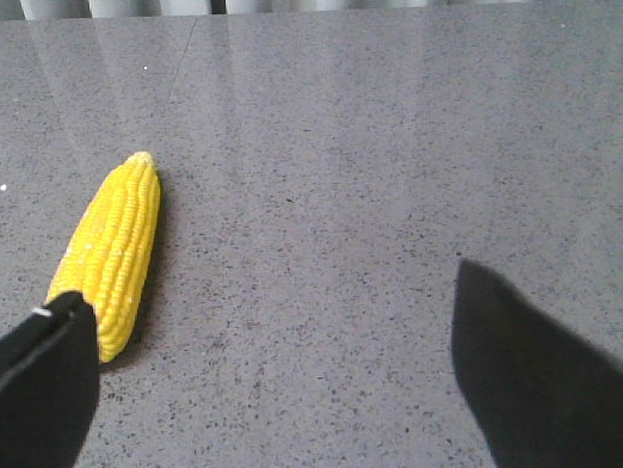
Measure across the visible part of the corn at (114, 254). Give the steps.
Real span ~ 4.9 cm
Endpoints: (70, 243), (149, 264)
Apparent span = sqrt((149 - 70)**2 + (264 - 243)**2) = 82 px
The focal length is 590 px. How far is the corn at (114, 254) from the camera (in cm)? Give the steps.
Distance from the camera = focal length * real span / apparent span = 590 * 4.9 / 82 = 35.3 cm
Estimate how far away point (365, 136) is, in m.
0.51
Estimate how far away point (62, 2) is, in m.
0.76
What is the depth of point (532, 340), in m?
0.09
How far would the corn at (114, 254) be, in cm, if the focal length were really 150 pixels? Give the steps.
Distance from the camera = focal length * real span / apparent span = 150 * 4.9 / 82 = 9.0 cm
